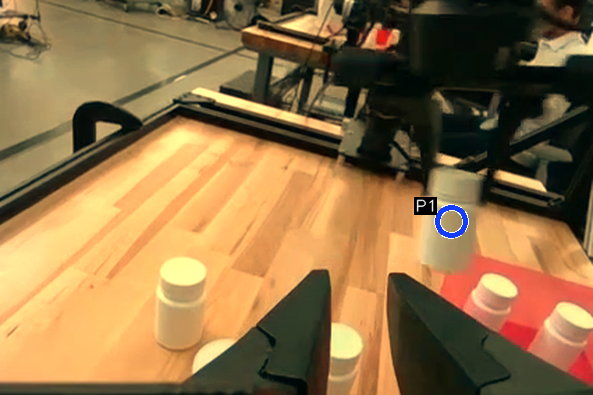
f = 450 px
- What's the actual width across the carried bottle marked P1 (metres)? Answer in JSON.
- {"answer_m": 0.038}
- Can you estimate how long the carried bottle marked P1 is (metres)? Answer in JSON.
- {"answer_m": 0.076}
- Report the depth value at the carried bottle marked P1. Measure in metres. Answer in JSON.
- {"answer_m": 0.315}
